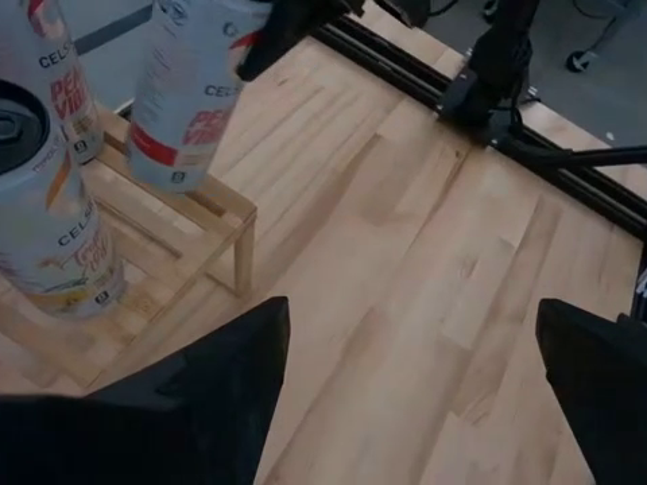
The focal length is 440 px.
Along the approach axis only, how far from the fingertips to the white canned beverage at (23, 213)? about 8 cm
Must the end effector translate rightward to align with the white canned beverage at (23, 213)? no
